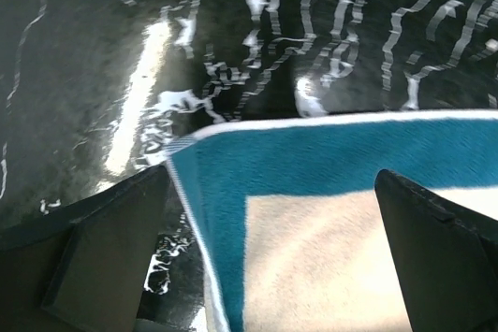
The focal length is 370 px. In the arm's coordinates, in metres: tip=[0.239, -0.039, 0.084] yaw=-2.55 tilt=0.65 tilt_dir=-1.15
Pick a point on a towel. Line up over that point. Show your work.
Towel: at (276, 193)
Going straight down, the gripper lands at: (257, 138)
Error right in the picture: about 0.013 m
Error up in the picture: about -0.036 m
Picture right, in the arm's axes = (cos(yaw), sin(yaw)) = (cos(-2.55), sin(-2.55)) = (-0.830, -0.558)
Picture up, in the arm's axes = (-sin(yaw), cos(yaw)) = (0.558, -0.830)
Move = error right * picture right + error up * picture up = 0.013 * (-0.830, -0.558) + (-0.036) * (0.558, -0.830) = (-0.031, 0.023) m
Target = tip + move = (0.239, -0.039) + (-0.031, 0.023) = (0.208, -0.016) m
Distance to move = sqrt((-0.031)^2 + 0.023^2) = 0.039 m
Lined up already (within 0.02 m)? 0.039 >= 0.02, so no
